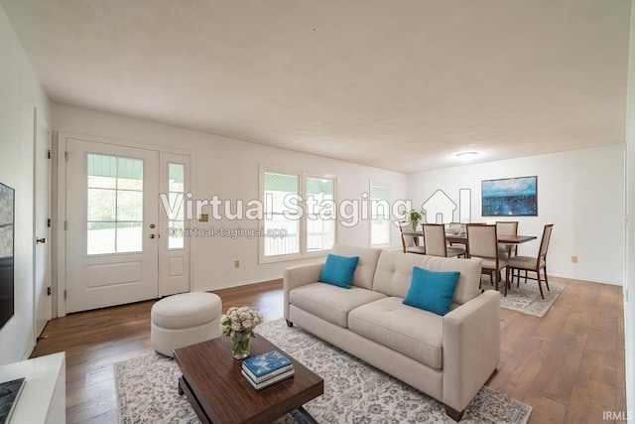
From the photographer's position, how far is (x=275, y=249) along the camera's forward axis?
512 cm

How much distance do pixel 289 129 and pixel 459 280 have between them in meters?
2.95

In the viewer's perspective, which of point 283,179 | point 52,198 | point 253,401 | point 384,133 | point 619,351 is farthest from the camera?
point 283,179

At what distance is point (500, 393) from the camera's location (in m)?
1.87

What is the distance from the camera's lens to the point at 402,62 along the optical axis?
2.25m

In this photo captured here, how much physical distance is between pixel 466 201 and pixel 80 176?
23.3 ft

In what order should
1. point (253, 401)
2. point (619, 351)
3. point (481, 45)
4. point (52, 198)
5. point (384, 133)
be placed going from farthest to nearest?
point (384, 133), point (52, 198), point (619, 351), point (481, 45), point (253, 401)

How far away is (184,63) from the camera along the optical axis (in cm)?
229

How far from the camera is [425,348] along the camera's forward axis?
5.62ft

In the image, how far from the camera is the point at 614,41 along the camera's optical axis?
6.40 feet

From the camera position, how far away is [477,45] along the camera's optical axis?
6.58 feet

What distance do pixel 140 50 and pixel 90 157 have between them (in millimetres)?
1949

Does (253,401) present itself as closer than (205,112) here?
Yes

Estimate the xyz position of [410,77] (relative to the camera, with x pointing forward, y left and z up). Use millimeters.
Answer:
(2500, -841, 1214)

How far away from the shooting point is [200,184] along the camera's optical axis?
418 cm

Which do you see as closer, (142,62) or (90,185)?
(142,62)

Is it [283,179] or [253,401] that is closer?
[253,401]

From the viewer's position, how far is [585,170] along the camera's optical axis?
4926 mm

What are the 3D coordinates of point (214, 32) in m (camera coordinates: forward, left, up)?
(1.90, 0.71, 1.24)

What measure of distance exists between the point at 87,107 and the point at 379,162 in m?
5.15

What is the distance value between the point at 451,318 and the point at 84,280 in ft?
13.0

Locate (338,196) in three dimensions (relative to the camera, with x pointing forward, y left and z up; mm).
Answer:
(6172, -477, 355)

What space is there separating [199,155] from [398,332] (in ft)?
12.1
